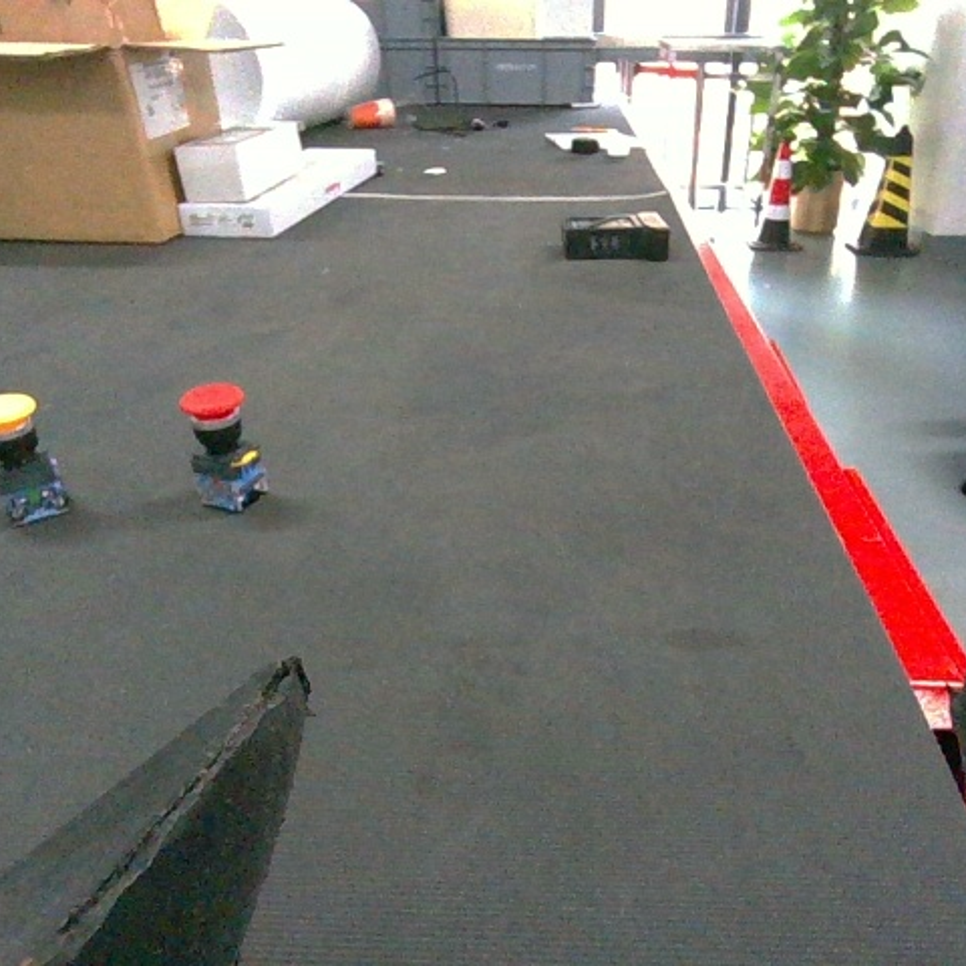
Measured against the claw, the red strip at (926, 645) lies right.
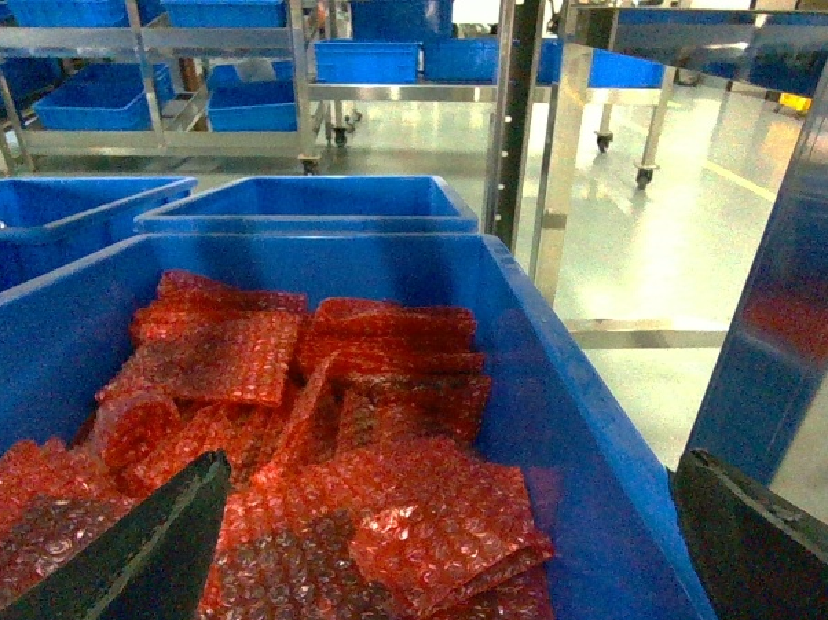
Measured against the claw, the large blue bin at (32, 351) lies left.
